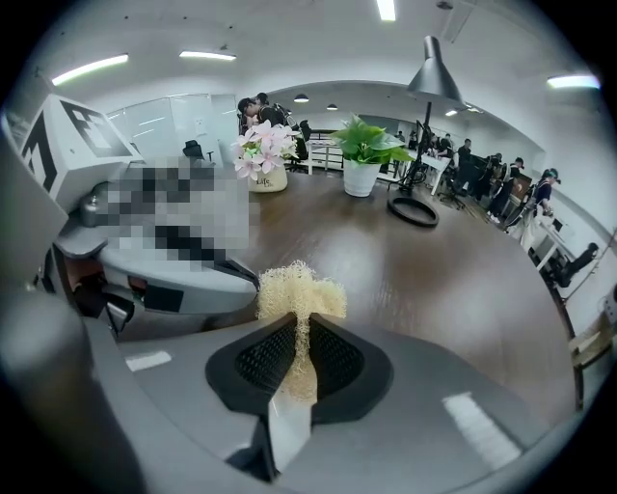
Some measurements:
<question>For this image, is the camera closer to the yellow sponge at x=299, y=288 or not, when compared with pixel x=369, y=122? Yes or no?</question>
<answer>Yes</answer>
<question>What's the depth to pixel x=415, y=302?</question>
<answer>15.1 centimetres</answer>
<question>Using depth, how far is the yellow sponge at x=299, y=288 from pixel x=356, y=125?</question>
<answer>37.7 centimetres</answer>
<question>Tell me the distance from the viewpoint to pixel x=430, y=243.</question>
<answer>23.7 centimetres</answer>
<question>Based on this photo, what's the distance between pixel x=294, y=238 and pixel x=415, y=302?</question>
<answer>20.3 centimetres</answer>
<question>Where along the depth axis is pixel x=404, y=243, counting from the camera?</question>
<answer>23.8 centimetres</answer>
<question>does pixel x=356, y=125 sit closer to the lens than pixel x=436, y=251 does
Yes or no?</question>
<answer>No</answer>
